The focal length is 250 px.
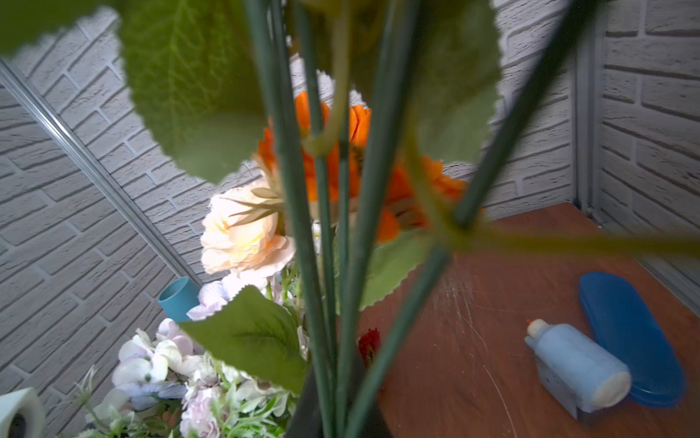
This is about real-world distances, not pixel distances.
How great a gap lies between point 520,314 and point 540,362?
0.343 feet

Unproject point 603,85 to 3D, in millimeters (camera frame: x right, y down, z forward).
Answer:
(364, -180, 370)

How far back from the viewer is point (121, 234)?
29.69 inches

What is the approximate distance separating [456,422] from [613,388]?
174 mm

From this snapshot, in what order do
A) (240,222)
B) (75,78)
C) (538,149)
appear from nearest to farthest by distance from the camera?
(240,222) < (538,149) < (75,78)

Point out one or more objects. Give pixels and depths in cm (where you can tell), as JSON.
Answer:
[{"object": "blue bottle", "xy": [576, 369], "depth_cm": 27.1}, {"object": "small red bloom", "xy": [370, 342]}, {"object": "blue case", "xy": [629, 339], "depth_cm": 31.2}]

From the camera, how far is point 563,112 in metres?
0.452

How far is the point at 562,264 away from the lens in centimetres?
45.3

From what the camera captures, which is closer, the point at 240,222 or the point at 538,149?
the point at 240,222

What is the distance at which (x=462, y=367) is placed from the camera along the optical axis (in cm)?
38.7

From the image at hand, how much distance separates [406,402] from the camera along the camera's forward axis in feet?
1.252

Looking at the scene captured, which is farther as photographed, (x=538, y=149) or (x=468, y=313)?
(x=538, y=149)

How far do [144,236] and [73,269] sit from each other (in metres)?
0.196

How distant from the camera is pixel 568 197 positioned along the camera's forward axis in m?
0.521

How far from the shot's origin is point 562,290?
0.415 m

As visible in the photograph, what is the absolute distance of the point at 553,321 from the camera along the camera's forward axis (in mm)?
384

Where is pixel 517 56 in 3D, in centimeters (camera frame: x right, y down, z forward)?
(31.3, -28.2, 47.1)

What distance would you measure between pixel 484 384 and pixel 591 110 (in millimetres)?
423
